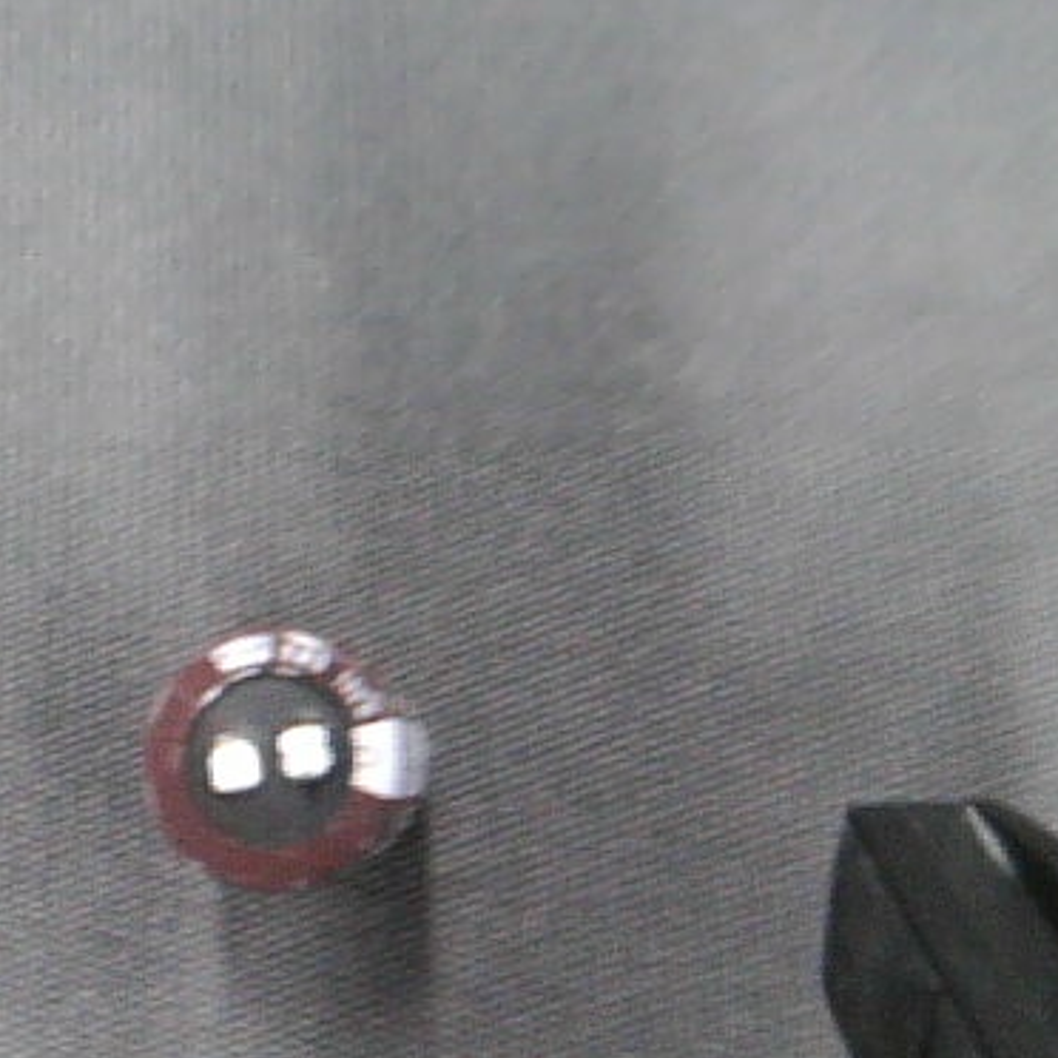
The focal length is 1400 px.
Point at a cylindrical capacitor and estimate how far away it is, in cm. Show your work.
Position in the image: (282, 752)
Opposite edges: (175, 677), (376, 848)
Span in the image = sqrt((376 - 175)**2 + (848 - 677)**2) = 264 px
Real span ~ 3.1 cm
Distance from the camera = focal length * real span / span in the image = 1400 * 3.1 / 264 = 16.4 cm
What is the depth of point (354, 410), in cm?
21.0
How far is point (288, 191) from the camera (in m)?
0.22
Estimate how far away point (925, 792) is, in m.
0.19
